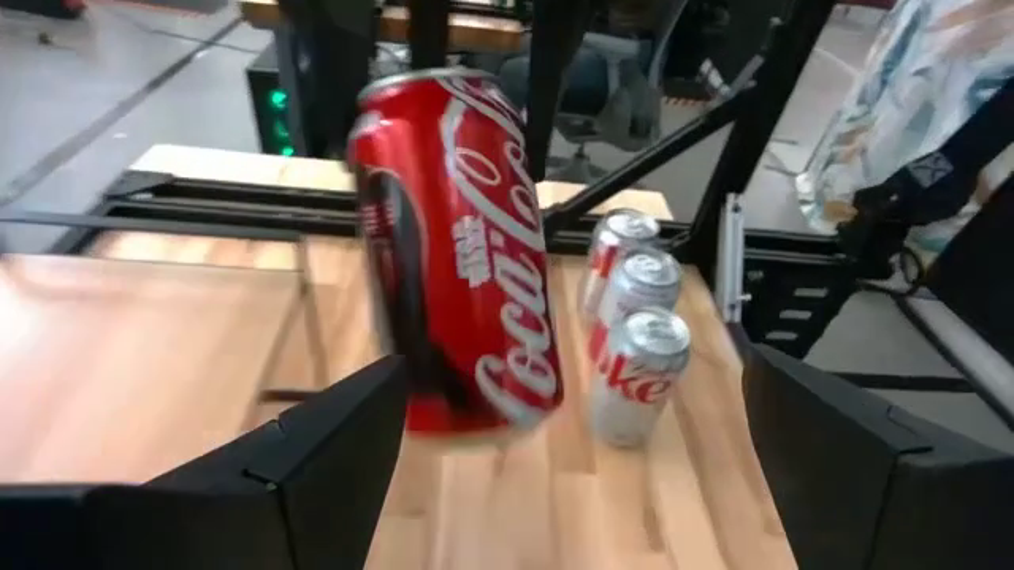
**Compared with the silver lid at (656, 330), does the red can at (449, 203) need the focus ring turned more toward infinity?**
No.

**If a scanner read the photo column by column starting from the right, which would it reach first: the white can at (628, 228) or the red can at (449, 203)?**
The white can.

**Flicking between left and right images of a stereo camera here, which would appear to jump less: the red can at (449, 203) or the silver lid at (656, 330)?**
The silver lid.

**If this photo were rotated a quarter turn counterclockwise, would the red can at (449, 203) end up below or above the white can at (628, 228)?**
Below.

**When a scanner sweeps this picture from top to bottom, does it reach the red can at (449, 203) earlier than the silver lid at (656, 330)?**
Yes.

